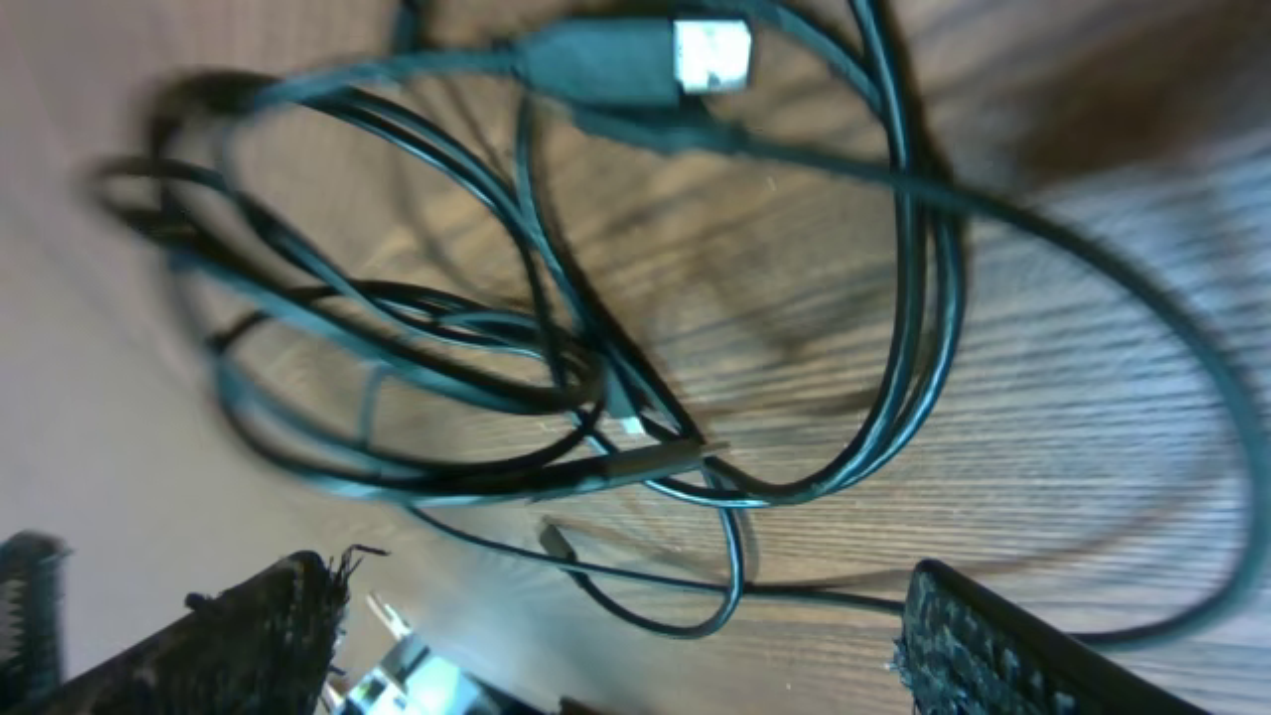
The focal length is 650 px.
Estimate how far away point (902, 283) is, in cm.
12.8
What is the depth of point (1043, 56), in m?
0.10
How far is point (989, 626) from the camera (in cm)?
7.3
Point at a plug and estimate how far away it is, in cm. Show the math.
Location: (624, 60)
Edges: (519, 62), (749, 62)
Apparent span = 749 - 519 = 230 px
Physical span: about 4.4 cm
Depth = focal length * physical span / apparent span = 650 * 4.4 / 230 = 12.4 cm
